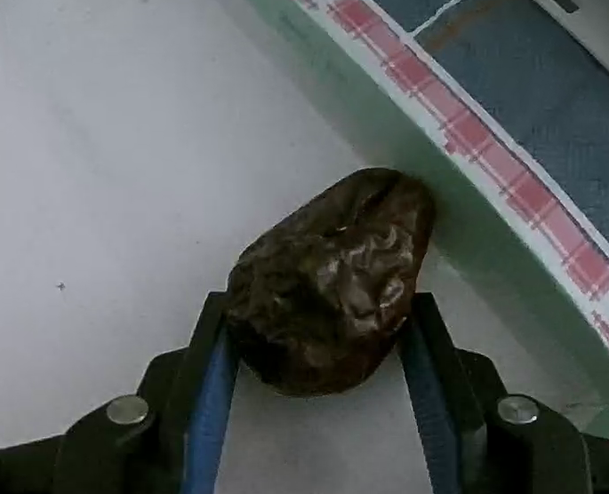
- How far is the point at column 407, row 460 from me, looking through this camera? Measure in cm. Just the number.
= 12.5
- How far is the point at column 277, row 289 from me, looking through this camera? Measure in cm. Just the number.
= 10.3
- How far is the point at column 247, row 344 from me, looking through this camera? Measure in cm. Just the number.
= 10.8
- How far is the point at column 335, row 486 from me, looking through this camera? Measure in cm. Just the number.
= 12.3
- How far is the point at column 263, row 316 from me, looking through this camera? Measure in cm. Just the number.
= 10.4
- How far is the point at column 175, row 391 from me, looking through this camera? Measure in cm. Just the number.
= 8.6
